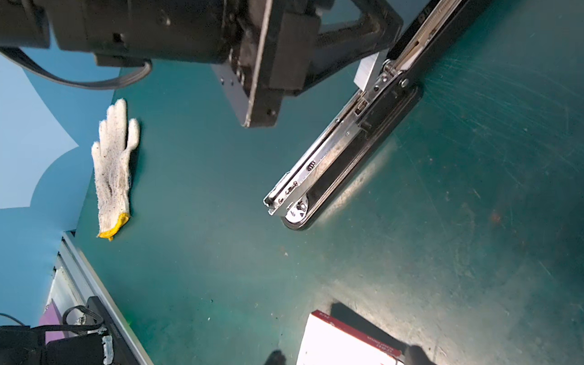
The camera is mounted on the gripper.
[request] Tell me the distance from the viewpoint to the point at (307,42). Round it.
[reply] Approximately 11 cm.
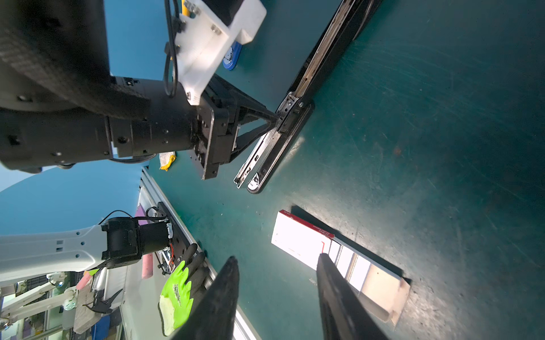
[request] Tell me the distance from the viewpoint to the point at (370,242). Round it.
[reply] Approximately 18 cm.
